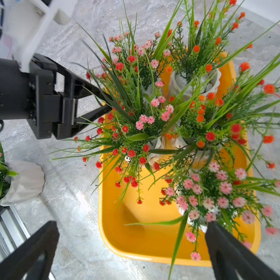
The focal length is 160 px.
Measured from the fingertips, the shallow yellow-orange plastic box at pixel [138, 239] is 0.25 m away.
